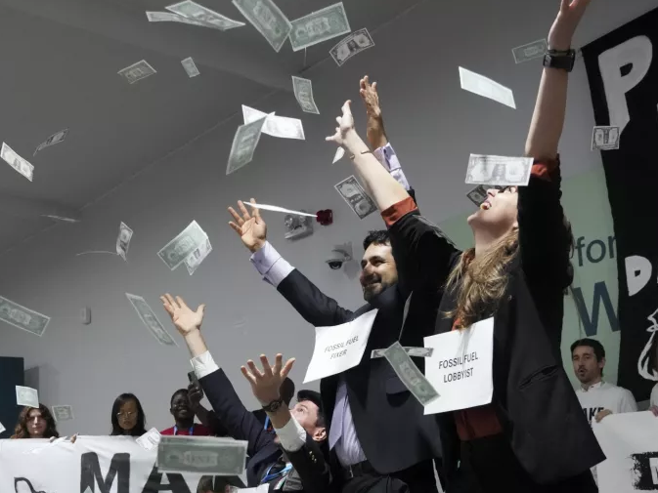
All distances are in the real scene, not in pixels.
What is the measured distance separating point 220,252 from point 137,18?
1906mm

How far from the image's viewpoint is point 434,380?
4.88 ft

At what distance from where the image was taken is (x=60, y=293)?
8136 mm

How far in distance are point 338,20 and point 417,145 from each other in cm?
193

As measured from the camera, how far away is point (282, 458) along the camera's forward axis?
278 centimetres

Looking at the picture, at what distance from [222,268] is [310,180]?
3.60ft

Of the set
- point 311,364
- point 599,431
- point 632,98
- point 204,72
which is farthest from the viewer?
point 204,72

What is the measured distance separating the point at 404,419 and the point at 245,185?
14.3 ft

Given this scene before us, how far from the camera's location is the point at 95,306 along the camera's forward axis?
7.62m

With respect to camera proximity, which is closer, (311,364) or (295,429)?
(311,364)

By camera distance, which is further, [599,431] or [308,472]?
[599,431]

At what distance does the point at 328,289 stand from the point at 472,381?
397 cm

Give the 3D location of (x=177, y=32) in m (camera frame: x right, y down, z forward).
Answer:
(-0.90, -1.27, 5.18)

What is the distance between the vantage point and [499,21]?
177 inches

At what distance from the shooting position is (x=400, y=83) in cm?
511

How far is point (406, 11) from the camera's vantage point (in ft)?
16.8

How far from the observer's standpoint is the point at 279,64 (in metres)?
5.72

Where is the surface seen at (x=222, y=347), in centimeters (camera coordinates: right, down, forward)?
(-76, 72, 615)

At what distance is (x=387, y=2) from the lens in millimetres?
5086

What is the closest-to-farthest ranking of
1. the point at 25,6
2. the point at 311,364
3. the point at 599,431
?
the point at 311,364 → the point at 599,431 → the point at 25,6

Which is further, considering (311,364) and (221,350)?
(221,350)

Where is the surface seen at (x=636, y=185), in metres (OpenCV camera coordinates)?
(1.34, -0.26, 3.74)

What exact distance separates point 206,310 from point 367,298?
13.8ft
